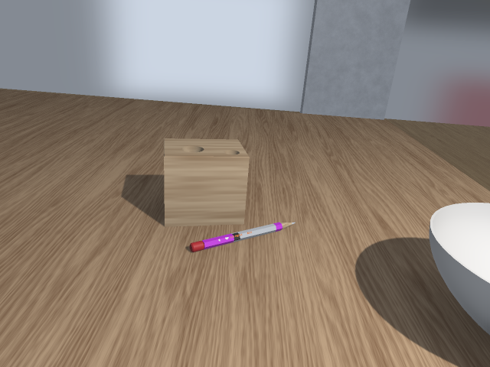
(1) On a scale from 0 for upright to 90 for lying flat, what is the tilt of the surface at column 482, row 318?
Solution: approx. 39°
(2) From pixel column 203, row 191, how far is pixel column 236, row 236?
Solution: approx. 55mm
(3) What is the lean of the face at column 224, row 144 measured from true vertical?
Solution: approx. 90°
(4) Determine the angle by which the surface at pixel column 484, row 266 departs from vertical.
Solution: approx. 46°
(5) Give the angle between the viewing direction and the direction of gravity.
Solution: approx. 67°
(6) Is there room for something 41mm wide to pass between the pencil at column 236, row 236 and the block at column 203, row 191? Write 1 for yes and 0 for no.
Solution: 0
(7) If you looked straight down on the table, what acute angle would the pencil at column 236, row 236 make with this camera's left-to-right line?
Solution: approx. 31°
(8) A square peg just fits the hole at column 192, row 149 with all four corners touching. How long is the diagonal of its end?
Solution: approx. 22mm
